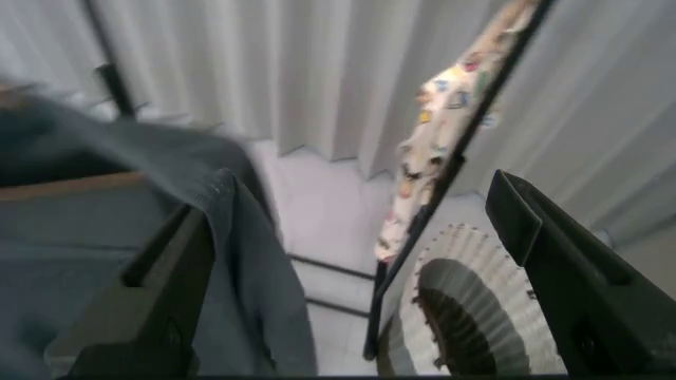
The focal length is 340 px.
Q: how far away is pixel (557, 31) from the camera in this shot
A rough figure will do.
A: 0.94 m
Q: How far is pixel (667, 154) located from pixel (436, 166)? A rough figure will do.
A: 1.15 m
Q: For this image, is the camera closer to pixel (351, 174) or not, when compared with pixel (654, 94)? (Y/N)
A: N
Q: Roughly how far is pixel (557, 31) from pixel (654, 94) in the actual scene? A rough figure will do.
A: 0.36 m
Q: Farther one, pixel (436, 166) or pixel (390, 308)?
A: pixel (390, 308)
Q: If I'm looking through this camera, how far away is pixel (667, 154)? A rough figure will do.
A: 1.14 m
